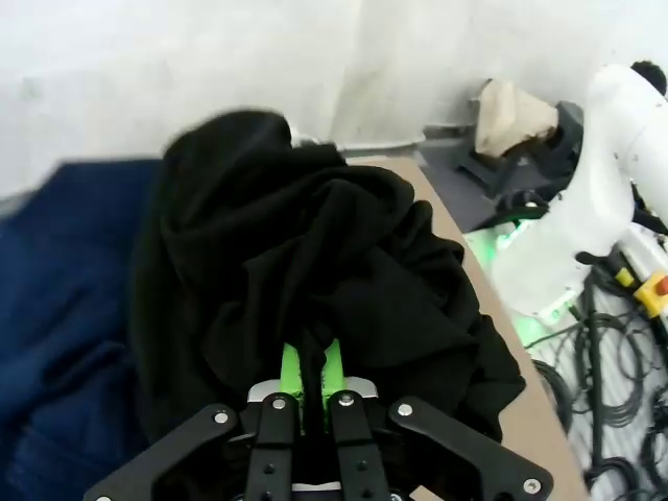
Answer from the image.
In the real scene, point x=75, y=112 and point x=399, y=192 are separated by 145 centimeters, point to point.
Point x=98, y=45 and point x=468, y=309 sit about 135 centimeters from each other.
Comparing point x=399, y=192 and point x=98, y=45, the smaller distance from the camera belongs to point x=399, y=192.
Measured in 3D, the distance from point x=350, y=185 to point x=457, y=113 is 205 centimeters.
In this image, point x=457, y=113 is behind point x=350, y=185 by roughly 178 centimeters.
